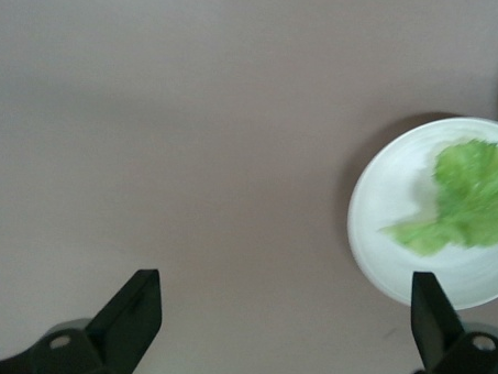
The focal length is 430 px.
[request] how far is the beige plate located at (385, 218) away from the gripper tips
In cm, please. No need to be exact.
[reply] 33
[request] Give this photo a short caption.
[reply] Leafy greens on a white plate
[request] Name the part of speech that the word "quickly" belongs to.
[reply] Adverb
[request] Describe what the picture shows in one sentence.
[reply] A white plate holding a piece of green lettuce sits at the right of a plain greyish surface, with two black gripper fingers reaching in from the bottom.
